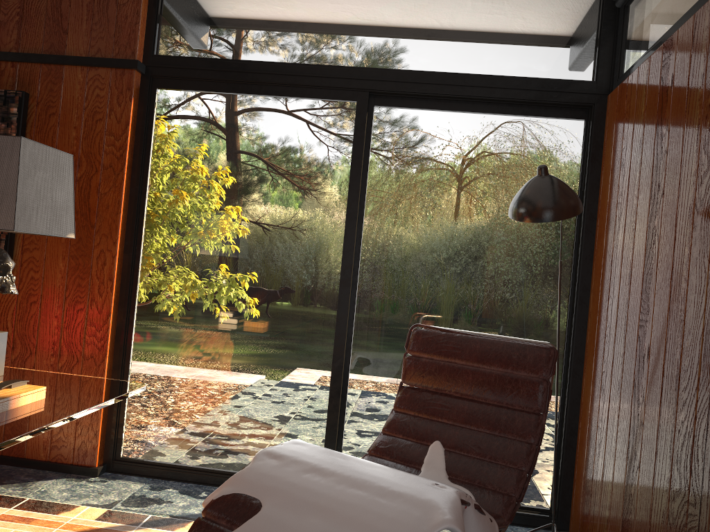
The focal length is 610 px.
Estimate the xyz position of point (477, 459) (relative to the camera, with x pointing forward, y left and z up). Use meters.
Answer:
(2.08, -0.41, -0.65)

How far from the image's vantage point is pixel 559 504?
2.75m

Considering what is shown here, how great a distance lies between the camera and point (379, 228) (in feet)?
9.57

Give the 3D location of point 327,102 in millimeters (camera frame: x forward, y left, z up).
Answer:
(2908, 130, 775)

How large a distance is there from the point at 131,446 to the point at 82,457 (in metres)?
0.22

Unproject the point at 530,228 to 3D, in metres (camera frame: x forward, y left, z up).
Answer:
(2.85, -0.81, 0.17)

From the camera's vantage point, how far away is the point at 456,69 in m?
2.85

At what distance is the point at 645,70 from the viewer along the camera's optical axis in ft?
7.57

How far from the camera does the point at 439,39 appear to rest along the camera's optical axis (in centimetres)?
286

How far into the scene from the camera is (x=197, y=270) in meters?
2.95

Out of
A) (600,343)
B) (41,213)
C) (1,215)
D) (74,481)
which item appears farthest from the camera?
(74,481)

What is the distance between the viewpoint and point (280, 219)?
2917 mm

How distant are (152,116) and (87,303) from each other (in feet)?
3.12

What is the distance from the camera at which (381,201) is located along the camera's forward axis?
2917 millimetres

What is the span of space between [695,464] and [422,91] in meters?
1.90

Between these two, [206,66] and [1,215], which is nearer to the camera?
[1,215]

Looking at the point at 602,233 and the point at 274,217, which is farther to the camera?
the point at 274,217

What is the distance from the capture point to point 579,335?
2756 millimetres

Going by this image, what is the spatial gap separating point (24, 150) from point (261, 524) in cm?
124

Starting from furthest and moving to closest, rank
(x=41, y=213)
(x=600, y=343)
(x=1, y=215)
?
1. (x=600, y=343)
2. (x=41, y=213)
3. (x=1, y=215)

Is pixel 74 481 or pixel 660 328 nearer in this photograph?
pixel 660 328

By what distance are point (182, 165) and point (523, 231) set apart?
65.0 inches

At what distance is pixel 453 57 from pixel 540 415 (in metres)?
1.67
